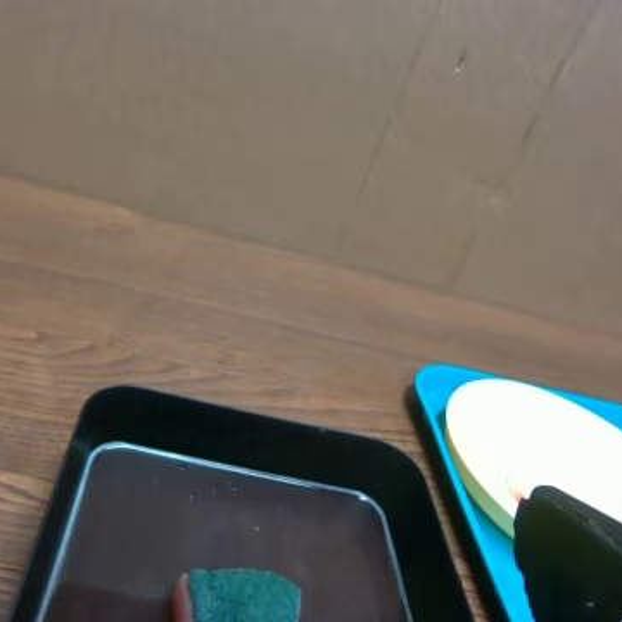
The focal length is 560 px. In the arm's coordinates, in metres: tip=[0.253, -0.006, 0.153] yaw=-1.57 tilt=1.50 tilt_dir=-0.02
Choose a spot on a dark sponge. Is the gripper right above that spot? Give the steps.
Dark sponge: at (239, 595)
Going straight down, the gripper lands: below the image
Offset right in the image ≈ 0.039 m
Offset up in the image ≈ 0.076 m
Image right, in the arm's axes = (cos(yaw), sin(yaw)) = (cos(-1.57), sin(-1.57)) = (0.001, -1.000)
Image up, in the arm's axes = (-sin(yaw), cos(yaw)) = (1.000, 0.001)
Move = offset right · image right + offset up · image up = 0.039 · (0.001, -1.000) + 0.076 · (1.000, 0.001) = (0.076, -0.039) m
Goal = tip + move = (0.253, -0.006) + (0.076, -0.039) = (0.329, -0.045) m
Distance to move = √(0.076² + (-0.039)²) = 0.085 m
Lined up (within 0.02 m)? 0.085 ≥ 0.02, so no
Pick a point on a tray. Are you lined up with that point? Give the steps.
Tray: at (204, 486)
Going straight down, the gripper lands: below the image
Offset right in the image ≈ 0.026 m
Offset up in the image ≈ 0.154 m
Image right, in the arm's axes = (cos(yaw), sin(yaw)) = (cos(-1.57), sin(-1.57)) = (0.001, -1.000)
Image up, in the arm's axes = (-sin(yaw), cos(yaw)) = (1.000, 0.001)
Move = offset right · image right + offset up · image up = 0.026 · (0.001, -1.000) + 0.154 · (1.000, 0.001) = (0.154, -0.026) m
Goal = tip + move = (0.253, -0.006) + (0.154, -0.026) = (0.407, -0.032) m
Distance to move = √(0.154² + (-0.026)²) = 0.156 m
Lined up (within 0.02 m)? 0.156 ≥ 0.02, so no
